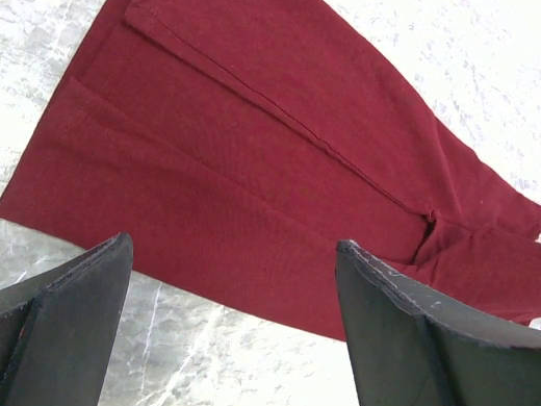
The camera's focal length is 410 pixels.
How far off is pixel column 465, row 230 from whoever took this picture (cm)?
48.1

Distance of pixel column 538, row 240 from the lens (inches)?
24.9

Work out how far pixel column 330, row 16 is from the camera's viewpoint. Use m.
0.353

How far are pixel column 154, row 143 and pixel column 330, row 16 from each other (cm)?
19.7

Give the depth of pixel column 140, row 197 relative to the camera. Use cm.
26.5

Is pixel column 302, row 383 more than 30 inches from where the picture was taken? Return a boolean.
false

